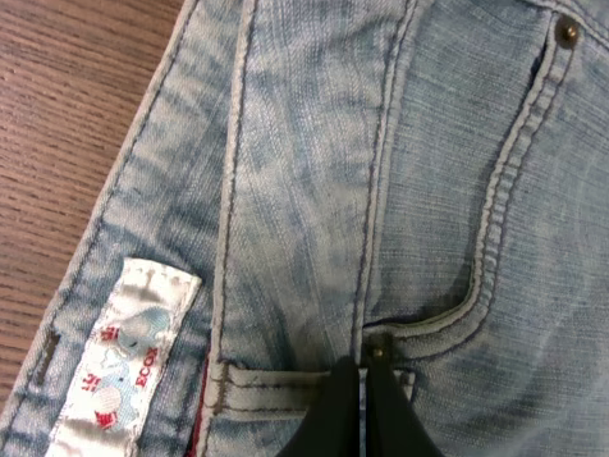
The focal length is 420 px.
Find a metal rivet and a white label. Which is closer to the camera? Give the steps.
Metal rivet: pixel (566, 32), depth ≈ 15.7 cm
White label: pixel (100, 423), depth ≈ 9.7 cm
Compare the depths: 9.7 < 15.7
Answer: white label
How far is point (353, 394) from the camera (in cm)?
7.8
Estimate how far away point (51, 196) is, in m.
0.101
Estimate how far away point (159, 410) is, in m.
0.102
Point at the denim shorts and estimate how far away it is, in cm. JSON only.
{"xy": [461, 176], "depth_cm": 14.5}
